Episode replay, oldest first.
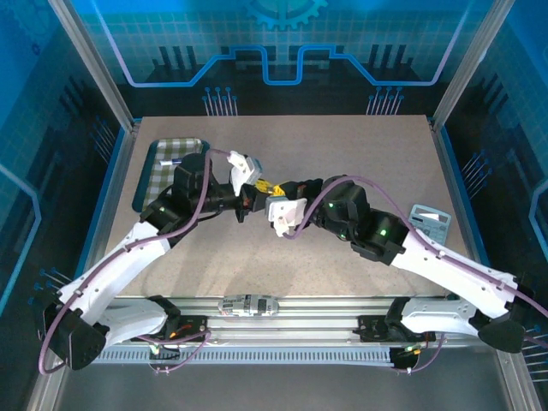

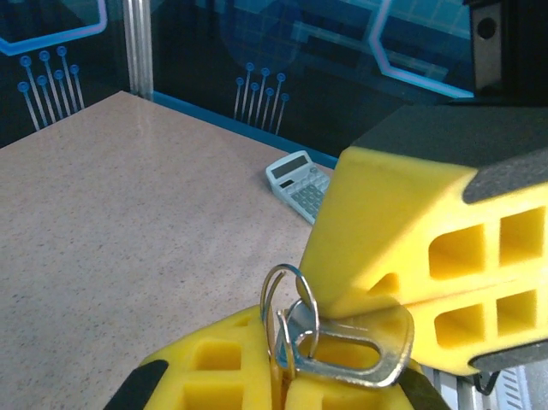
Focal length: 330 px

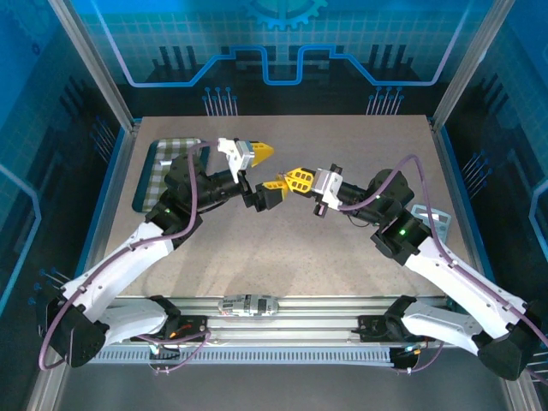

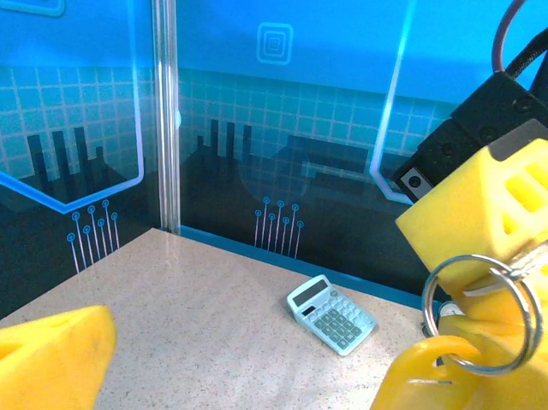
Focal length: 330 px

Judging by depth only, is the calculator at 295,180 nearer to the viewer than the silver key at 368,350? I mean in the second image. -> No.
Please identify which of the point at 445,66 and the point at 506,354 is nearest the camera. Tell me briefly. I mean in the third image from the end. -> Pretty sure it's the point at 506,354.
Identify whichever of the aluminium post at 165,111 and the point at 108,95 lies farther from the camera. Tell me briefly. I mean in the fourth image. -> Probably the aluminium post at 165,111.
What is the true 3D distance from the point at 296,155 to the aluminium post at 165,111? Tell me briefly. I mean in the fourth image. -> Close to 0.332 meters.
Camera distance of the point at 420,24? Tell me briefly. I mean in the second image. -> 0.563 meters from the camera.
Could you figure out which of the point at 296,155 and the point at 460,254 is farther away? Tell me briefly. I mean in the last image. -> Farther: the point at 296,155
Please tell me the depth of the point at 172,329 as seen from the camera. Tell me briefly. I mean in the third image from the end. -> 0.398 meters from the camera.
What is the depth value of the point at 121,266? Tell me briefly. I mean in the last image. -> The point at 121,266 sits about 0.723 meters away.
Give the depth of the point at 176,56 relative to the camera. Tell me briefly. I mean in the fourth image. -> I'd estimate 0.753 meters.
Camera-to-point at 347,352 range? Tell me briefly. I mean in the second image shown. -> It's about 0.069 meters away.
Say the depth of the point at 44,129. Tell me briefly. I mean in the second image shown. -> I'd say 0.628 meters.
